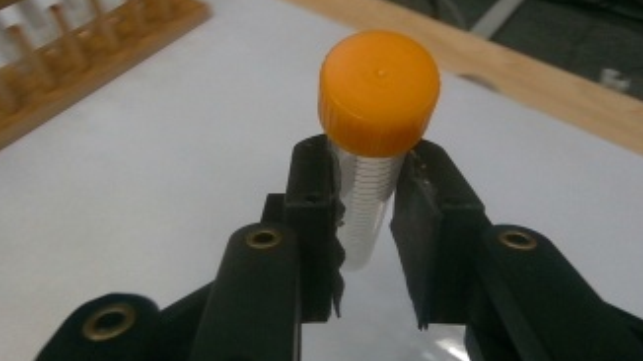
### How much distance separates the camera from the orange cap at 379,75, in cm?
Approx. 6.2cm

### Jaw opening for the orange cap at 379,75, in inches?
Approx. 0.7in

